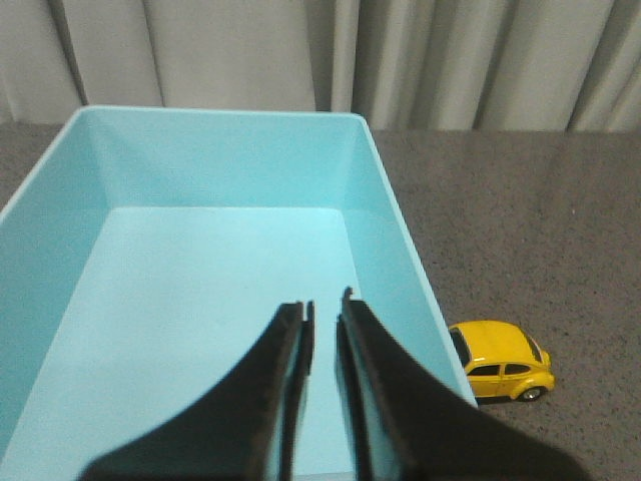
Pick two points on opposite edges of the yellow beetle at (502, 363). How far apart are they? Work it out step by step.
True size ≈ 4.6 cm
Edge pixels: (502, 322), (502, 396)
Size in pixels = 396 − 322 = 74 px
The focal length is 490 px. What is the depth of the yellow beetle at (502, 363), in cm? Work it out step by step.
Distance from the camera = focal length × true size ÷ size in pixels = 490 × 4.6 ÷ 74 = 30.5 cm
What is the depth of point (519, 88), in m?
0.654
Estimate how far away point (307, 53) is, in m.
0.585
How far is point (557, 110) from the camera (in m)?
0.664
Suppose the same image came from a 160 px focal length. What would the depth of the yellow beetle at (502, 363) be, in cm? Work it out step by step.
Distance from the camera = focal length × true size ÷ size in pixels = 160 × 4.6 ÷ 74 = 9.9 cm
